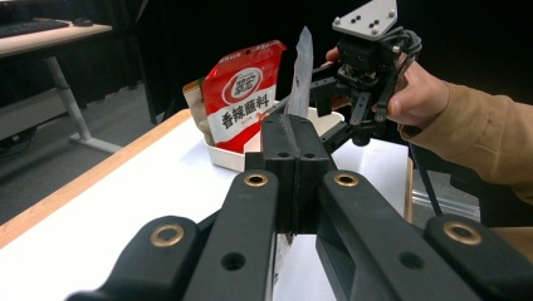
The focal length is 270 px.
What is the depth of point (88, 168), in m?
1.612
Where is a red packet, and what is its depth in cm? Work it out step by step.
Position in the image: (239, 83)
Opposite edges: (226, 148), (248, 48)
Size in pixels = √((248 − 226)² + (148 − 48)²) = 102 px
Actual size ≈ 17.6 cm
Depth = focal length × actual size ÷ size in pixels = 270 × 17.6 ÷ 102 = 46.6 cm
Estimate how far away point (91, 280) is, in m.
0.336
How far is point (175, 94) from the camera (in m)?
1.505
